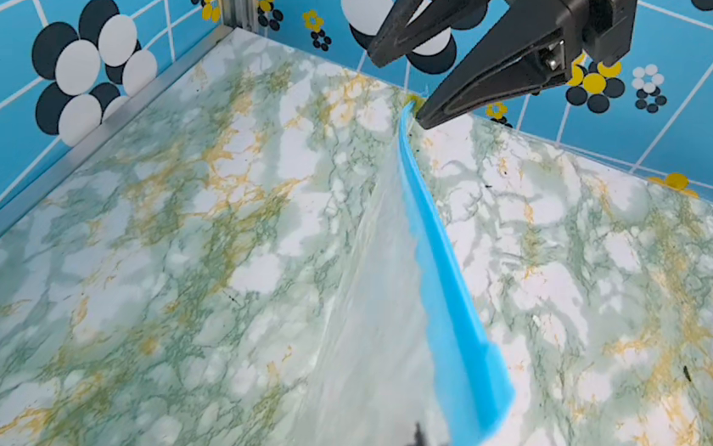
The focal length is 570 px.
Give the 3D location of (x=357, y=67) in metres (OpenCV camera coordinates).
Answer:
(0.006, -0.215, 0.816)

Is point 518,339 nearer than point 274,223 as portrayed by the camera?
Yes

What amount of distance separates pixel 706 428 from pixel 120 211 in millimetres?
570

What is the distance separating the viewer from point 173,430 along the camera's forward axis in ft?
1.528

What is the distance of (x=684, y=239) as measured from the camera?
0.620 metres

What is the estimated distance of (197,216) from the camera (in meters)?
0.586

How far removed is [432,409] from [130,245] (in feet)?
1.706

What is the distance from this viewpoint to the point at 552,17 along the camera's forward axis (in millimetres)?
220

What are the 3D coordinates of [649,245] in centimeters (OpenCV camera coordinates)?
(33.0, 2.2, 61.1)

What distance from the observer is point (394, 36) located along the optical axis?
10.72 inches

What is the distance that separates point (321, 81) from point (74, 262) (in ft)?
1.126

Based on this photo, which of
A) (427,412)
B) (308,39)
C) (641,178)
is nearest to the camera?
(427,412)

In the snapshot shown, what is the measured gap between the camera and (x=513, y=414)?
1.602 feet

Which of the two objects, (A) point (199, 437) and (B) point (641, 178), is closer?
(A) point (199, 437)

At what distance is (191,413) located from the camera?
47.5 cm

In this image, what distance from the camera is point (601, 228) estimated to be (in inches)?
24.37

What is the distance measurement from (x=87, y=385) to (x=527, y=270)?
0.400 m
